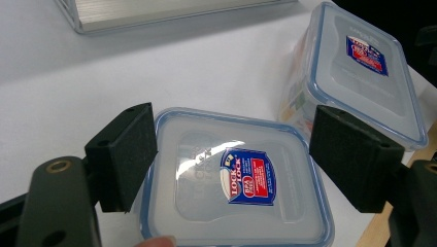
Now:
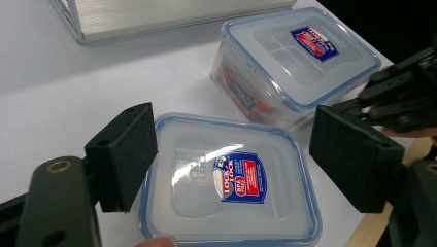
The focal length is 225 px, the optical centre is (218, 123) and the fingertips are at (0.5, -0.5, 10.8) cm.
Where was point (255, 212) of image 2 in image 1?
[263, 215]
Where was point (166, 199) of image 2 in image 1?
[169, 200]
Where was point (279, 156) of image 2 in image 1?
[289, 155]
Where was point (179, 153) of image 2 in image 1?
[184, 151]
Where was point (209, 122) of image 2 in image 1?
[215, 118]
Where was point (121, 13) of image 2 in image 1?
[121, 2]
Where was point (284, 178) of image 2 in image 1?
[295, 179]
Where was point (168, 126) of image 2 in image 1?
[171, 121]
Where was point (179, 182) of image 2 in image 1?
[184, 182]
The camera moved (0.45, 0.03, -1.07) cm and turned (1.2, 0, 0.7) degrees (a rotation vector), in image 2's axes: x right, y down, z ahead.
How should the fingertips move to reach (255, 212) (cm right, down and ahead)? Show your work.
Match in image 1: (263, 215)
Lens distortion: small
Corrected for the turn = (263, 215) rotated by (-1.2, 0, -0.7) degrees = (265, 220)
Parallax in x = 265 - 255 = 10 px
Pixels from centre = 265 - 218 = 47 px
Depth = (focal length * move right - pixels from centre * move ahead) / parallax = (225 * 0.45 - 47 * (-1.07)) / 10 = (101.25 - (-50.29)) / 10 = 151.54 / 10 = 15.2 cm
Right of the camera = (x - centre x) * depth / focal length = (255 - 218) * 15.2 / 225 = 2.5 cm
Down from the camera = (y - centre y) * depth / focal length = (212 - 123) * 15.2 / 225 = 6.0 cm
From the fingertips = (right, down, depth) - fingertips = (2.5, 6.0, 15.2) - (0.5, -0.5, 10.8) = (2.0, 6.5, 4.4) cm
Between the fingers? no
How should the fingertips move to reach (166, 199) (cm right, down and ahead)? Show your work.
Match in image 1: (169, 200)
Lens distortion: small
Corrected for the turn = (169, 200) rotated by (-1.2, 0, -0.7) degrees = (170, 206)
Parallax in y = 206 - 199 = 7 px, too small to triangulate
Depth ~ 13.0 cm
Right of the camera = (x - centre x) * depth / focal length = (166 - 218) * 13.0 / 225 = -3.0 cm
Down from the camera = (y - centre y) * depth / focal length = (199 - 123) * 13.0 / 225 = 4.4 cm
From the fingertips = (right, down, depth) - fingertips = (-3.0, 4.4, 13.0) - (0.5, -0.5, 10.8) = (-3.5, 4.9, 2.2) cm
Between the fingers? no
